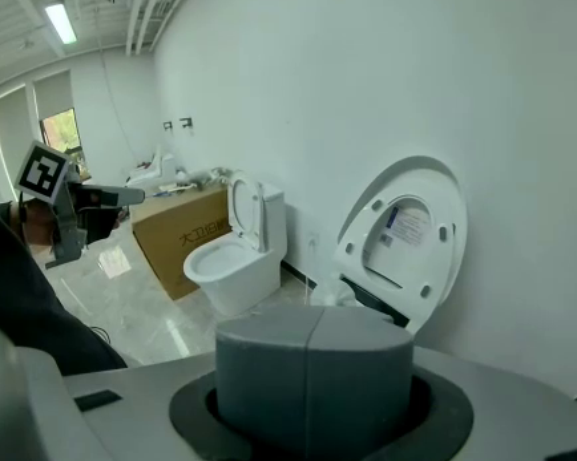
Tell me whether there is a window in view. Yes, on the left.
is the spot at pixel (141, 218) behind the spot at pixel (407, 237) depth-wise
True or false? true
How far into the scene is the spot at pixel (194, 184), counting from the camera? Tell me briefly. Maybe 1.377m.
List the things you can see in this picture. I can see two toilets with raised lids, a cardboard box, a gripper with a black-and-white marker, a window and a ceiling light.
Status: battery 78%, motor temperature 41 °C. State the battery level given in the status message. The battery level is 78%.
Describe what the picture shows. It shows a white-walled room with toilets along the wall, seen from above a grey gripper, with another handheld device on the left.
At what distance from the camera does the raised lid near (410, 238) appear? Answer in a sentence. It's 0.597m away.
